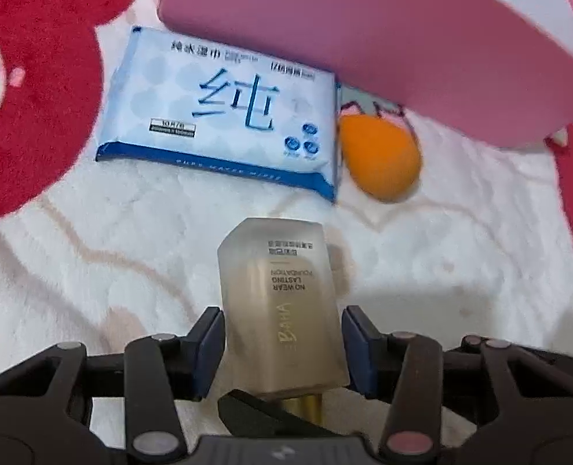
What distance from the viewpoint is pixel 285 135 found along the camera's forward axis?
0.210m

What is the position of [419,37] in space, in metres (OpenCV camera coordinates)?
(0.072, -0.104, 0.209)

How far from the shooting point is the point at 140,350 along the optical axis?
94 mm

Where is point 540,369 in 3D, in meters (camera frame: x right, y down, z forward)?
(0.056, 0.031, 0.081)

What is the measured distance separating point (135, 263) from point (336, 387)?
0.099 m

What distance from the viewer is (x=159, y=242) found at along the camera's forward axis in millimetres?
187

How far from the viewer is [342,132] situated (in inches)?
9.10

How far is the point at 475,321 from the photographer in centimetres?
23.9

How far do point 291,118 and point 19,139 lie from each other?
136 millimetres

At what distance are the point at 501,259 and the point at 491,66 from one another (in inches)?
4.92

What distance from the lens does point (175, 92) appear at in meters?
0.201

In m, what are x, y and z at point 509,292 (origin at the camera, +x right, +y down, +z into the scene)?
(0.147, 0.040, 0.258)

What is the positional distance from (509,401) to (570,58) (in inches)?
8.59

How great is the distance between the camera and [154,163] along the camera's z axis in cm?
19.8

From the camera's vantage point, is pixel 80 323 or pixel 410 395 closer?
pixel 410 395

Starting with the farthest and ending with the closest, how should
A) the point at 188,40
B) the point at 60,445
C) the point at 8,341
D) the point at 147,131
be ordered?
the point at 188,40 → the point at 147,131 → the point at 8,341 → the point at 60,445

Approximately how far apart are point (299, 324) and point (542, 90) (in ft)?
0.702

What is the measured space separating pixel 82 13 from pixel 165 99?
82 millimetres

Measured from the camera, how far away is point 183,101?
0.200 m

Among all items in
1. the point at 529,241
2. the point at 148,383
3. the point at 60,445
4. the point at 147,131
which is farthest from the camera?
the point at 529,241

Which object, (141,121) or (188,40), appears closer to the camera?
(141,121)

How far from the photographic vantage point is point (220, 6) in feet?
0.670

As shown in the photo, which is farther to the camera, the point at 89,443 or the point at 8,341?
the point at 8,341
